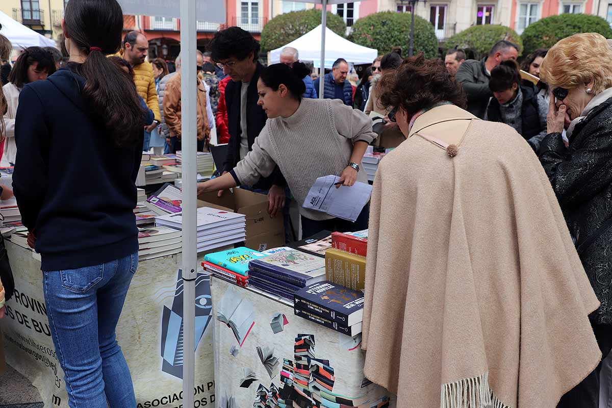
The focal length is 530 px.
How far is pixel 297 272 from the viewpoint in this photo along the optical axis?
6.06 ft

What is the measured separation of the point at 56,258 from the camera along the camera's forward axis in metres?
1.64

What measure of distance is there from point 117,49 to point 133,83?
117 mm

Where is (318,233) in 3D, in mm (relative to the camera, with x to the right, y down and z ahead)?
(57, 134, 2420)

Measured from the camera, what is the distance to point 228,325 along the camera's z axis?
2.05m

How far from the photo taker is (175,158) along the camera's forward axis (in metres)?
3.85

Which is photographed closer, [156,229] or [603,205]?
[603,205]

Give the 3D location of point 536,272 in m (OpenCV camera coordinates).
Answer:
(0.63, 0.19, 1.45)

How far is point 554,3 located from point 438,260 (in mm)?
41040

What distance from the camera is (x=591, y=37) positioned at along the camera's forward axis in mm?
1900

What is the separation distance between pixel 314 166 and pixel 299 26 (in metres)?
28.3

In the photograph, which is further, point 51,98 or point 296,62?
point 296,62

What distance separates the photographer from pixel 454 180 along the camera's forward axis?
1415 millimetres

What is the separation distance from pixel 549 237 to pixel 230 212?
5.24ft

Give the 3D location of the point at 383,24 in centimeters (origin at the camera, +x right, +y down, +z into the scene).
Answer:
(413, -961, 2828)

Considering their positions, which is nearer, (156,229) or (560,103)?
(560,103)

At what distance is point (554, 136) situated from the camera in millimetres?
2053

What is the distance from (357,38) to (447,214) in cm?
2908

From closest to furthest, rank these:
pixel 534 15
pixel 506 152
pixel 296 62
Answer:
pixel 506 152 < pixel 296 62 < pixel 534 15

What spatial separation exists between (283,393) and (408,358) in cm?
57

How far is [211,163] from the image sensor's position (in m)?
4.01

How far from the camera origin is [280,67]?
2676mm

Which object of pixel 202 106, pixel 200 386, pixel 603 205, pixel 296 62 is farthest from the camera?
pixel 202 106
